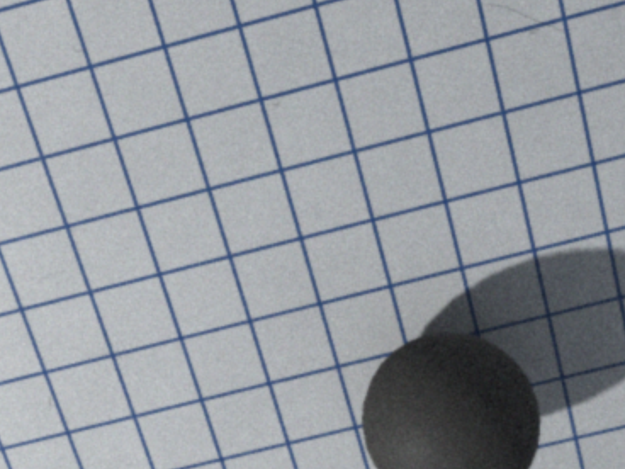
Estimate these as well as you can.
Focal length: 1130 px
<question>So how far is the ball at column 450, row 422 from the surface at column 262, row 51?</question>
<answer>Around 89 mm.</answer>
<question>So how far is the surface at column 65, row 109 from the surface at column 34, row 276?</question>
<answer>Around 42 mm.</answer>
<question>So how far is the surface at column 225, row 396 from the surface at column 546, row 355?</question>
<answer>Around 78 mm.</answer>
